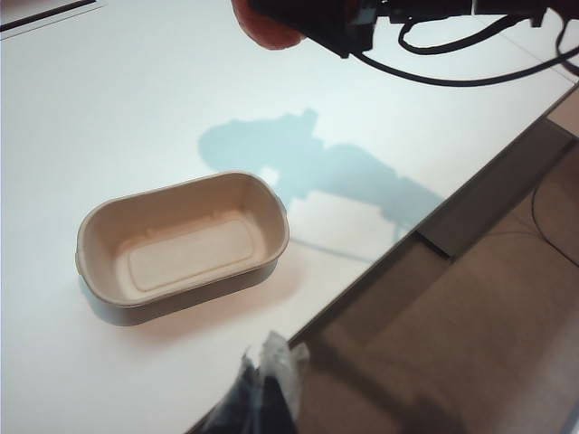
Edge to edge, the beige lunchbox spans 0.12 metres.
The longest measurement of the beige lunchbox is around 0.19 metres.
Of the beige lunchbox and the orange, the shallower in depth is the orange.
